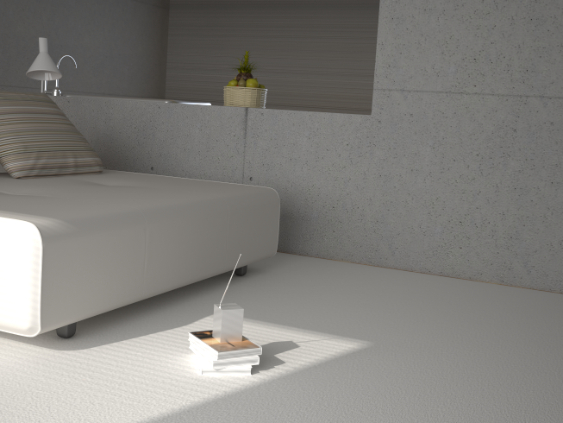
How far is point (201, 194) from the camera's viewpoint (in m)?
4.14

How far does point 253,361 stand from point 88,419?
0.71m

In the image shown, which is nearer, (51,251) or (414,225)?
(51,251)

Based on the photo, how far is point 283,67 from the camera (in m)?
9.77

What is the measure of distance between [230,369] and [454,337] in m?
1.23

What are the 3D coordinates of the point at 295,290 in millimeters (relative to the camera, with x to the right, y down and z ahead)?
(78, 444, 4309)

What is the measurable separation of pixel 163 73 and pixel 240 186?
6171 mm

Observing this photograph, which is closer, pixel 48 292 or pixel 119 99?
pixel 48 292

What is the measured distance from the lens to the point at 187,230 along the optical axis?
148 inches

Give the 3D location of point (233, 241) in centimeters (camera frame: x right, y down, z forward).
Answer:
(-27, 16, 423)

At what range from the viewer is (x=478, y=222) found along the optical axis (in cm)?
487

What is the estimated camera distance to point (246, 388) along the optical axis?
2746 mm

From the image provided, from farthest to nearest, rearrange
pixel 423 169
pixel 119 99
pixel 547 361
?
pixel 119 99, pixel 423 169, pixel 547 361

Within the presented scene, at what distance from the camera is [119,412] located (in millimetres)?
2459

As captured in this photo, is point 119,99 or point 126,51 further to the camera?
point 126,51

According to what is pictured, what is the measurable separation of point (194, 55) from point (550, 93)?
6.50m

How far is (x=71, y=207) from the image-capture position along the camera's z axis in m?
3.31

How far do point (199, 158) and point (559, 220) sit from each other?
257cm

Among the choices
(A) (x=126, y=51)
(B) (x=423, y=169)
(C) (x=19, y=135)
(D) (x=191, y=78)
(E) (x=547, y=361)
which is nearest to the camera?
(E) (x=547, y=361)

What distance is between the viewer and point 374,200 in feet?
16.9

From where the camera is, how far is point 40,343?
309cm

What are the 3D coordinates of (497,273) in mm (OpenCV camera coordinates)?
(1367, 390, 4851)

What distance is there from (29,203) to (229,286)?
1.33 m
